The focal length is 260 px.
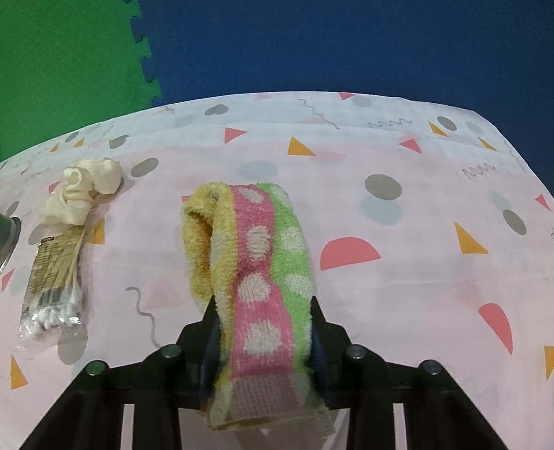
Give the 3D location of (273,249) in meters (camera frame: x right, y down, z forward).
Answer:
(-0.001, 0.011, 0.111)

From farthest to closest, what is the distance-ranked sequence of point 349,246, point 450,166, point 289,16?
1. point 289,16
2. point 450,166
3. point 349,246

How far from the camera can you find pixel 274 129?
259 mm

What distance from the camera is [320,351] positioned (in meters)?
0.078

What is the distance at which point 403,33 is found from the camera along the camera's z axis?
0.254 metres

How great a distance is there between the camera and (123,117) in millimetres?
338

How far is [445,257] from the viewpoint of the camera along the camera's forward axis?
0.474ft

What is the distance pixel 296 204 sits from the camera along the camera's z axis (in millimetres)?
183

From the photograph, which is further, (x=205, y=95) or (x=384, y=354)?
(x=205, y=95)

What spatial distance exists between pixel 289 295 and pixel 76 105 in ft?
1.653

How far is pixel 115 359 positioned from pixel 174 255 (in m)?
0.077

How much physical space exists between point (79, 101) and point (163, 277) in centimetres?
42.6

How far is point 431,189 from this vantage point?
19.0 cm

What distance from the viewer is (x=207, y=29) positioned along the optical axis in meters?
0.272

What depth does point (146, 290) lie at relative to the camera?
0.461 ft

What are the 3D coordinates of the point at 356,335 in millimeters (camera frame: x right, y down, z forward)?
(41, 55, 118)

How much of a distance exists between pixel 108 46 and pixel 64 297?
0.388 m

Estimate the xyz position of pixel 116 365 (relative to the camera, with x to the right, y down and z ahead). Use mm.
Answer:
(-88, 77, 107)

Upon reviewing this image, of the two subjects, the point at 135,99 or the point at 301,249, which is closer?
the point at 301,249

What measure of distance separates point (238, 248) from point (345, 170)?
138 millimetres

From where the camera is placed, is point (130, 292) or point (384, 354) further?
point (130, 292)

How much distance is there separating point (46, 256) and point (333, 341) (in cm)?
21.5

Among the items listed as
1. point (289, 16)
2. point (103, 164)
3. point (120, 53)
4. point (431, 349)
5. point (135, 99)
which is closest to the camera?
point (431, 349)
